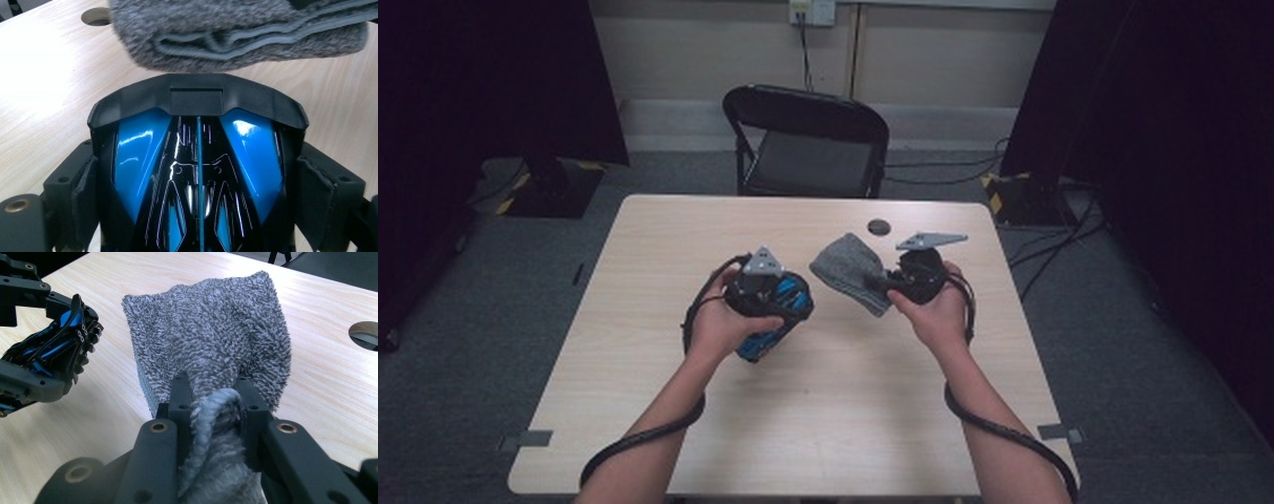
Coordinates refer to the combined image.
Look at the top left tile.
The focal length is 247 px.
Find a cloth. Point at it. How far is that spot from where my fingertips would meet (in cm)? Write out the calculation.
Where the fingertips would meet: at (188, 152), depth ≈ 11.4 cm
Cloth: at (244, 28), depth ≈ 14.0 cm
Ahead = object depth - fingertip depth = 14.0 - 11.4 = 2.6 cm
Right of the fingertips ≈ 3.5 cm
Down from the fingertips ≈ -6.9 cm
Straight-line distance = √(ahead² + right² + down²) = √(2.6² + 3.5² + (-6.9)²) = 8.2 cm
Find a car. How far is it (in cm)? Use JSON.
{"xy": [198, 170], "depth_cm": 7.1}
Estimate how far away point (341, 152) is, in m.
0.223
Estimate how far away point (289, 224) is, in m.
0.074
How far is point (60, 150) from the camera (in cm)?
21.1
